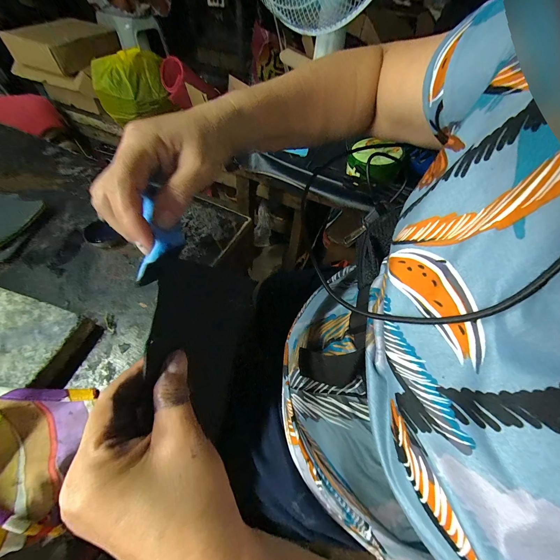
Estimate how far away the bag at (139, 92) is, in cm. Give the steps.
Edge pixels: (91, 82), (163, 60)
Real size ≈ 25.8 cm
Size in pixels = √((163 - 91)² + (82 - 60)²) = 75 px
Focal length ≈ 260 px
Distance = focal length × real size / size in pixels = 260 × 25.8 / 75 = 89.4 cm
